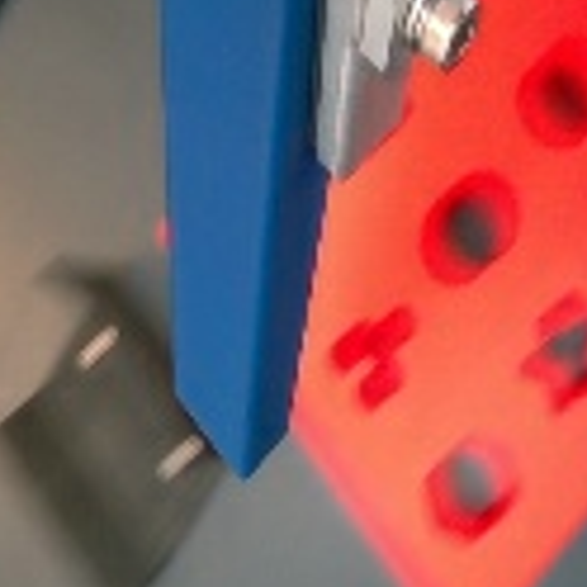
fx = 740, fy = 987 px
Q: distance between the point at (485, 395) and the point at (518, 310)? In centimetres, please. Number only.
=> 3.5
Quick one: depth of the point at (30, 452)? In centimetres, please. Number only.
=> 46.1
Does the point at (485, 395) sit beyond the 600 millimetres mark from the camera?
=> No
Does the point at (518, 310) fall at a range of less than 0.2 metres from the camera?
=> No
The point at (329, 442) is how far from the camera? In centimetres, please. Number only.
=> 39.0
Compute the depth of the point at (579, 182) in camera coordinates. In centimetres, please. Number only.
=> 36.2
